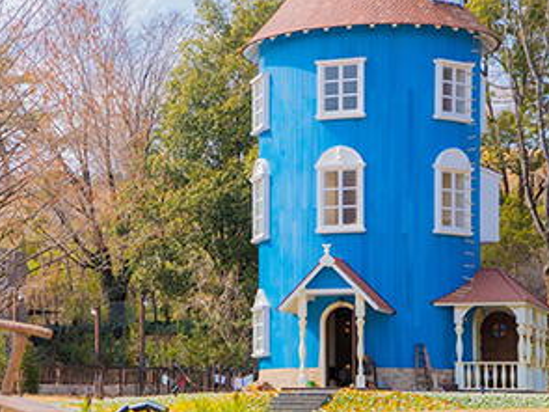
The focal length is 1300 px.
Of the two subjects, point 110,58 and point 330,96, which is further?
point 110,58

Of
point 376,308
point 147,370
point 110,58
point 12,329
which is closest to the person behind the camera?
point 12,329

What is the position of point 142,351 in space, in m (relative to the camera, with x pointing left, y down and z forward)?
(3.32, 3.65, 32.63)

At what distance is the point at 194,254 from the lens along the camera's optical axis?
37.1 meters

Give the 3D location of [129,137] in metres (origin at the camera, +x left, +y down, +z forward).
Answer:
(4.78, -2.27, 42.61)

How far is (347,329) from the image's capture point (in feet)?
98.5

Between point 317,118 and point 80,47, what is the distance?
13.2m

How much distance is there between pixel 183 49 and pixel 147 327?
28.2 feet

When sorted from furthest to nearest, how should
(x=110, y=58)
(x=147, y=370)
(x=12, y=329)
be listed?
(x=110, y=58) → (x=147, y=370) → (x=12, y=329)

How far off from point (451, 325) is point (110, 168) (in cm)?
1574

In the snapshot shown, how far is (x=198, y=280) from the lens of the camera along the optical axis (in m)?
37.5

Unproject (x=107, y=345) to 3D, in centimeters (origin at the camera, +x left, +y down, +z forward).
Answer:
(519, 433, 4010)

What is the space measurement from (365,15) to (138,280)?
12.1 metres

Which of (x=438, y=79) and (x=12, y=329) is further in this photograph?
(x=438, y=79)

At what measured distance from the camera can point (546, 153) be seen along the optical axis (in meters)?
34.2

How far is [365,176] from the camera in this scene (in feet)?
95.8

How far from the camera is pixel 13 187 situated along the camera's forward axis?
27.4 m

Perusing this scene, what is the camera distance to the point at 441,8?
3026cm

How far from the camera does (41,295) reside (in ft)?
132

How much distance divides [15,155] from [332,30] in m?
7.65

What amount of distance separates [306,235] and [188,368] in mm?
8799

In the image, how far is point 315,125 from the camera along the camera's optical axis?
29683 millimetres

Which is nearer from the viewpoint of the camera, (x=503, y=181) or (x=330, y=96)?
(x=330, y=96)
